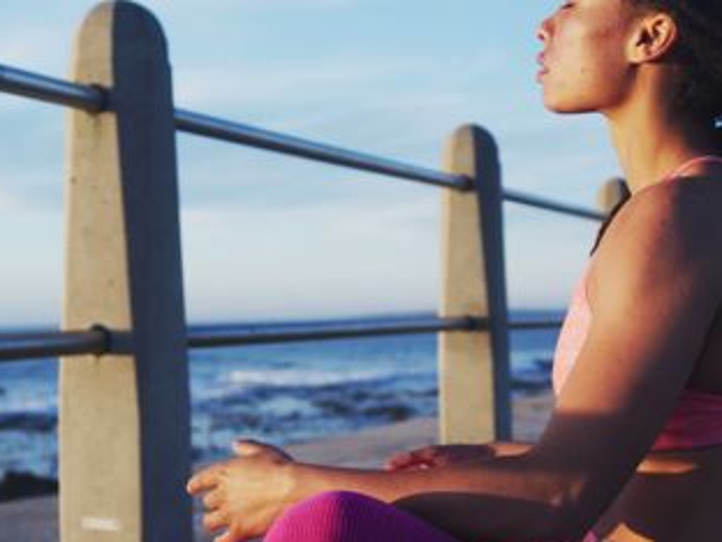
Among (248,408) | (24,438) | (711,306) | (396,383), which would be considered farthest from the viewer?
(396,383)

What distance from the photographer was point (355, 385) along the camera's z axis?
110 ft

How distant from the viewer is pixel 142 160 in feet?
9.81

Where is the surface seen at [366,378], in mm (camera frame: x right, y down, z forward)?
(159, 3197, 38063)

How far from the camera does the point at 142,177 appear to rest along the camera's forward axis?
2990mm

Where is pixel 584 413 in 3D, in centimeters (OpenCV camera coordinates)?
(21, 14, 124)

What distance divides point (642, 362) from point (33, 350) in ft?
5.96

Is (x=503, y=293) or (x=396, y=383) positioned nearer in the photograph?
(x=503, y=293)

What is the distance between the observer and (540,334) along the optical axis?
236 ft

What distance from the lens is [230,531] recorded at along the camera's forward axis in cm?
135

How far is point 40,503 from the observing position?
4.25 meters

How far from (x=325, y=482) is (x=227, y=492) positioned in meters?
0.13

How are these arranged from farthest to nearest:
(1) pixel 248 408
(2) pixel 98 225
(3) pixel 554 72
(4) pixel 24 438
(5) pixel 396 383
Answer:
1. (5) pixel 396 383
2. (1) pixel 248 408
3. (4) pixel 24 438
4. (2) pixel 98 225
5. (3) pixel 554 72

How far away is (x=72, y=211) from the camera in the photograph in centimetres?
303

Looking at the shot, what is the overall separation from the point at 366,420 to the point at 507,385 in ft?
45.4

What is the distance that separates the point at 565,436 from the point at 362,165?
10.1 feet

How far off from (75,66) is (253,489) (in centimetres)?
193

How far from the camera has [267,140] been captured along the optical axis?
3527 mm

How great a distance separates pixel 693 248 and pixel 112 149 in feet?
6.30

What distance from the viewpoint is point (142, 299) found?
296cm

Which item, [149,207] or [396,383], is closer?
[149,207]

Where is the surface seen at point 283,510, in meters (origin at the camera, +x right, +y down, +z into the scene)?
(-0.08, 0.24, 1.29)

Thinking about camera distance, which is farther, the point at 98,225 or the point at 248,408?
the point at 248,408
